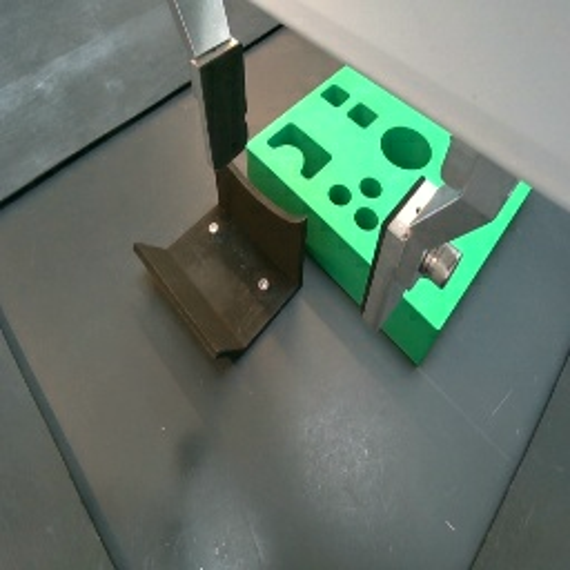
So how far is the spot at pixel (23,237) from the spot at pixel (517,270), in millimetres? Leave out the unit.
522
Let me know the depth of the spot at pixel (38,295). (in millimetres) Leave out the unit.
338
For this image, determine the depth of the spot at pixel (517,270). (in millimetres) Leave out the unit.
355
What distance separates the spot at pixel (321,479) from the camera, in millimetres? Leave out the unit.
268
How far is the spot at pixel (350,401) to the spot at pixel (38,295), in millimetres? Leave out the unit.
307
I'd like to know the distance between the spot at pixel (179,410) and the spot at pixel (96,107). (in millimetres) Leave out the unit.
316
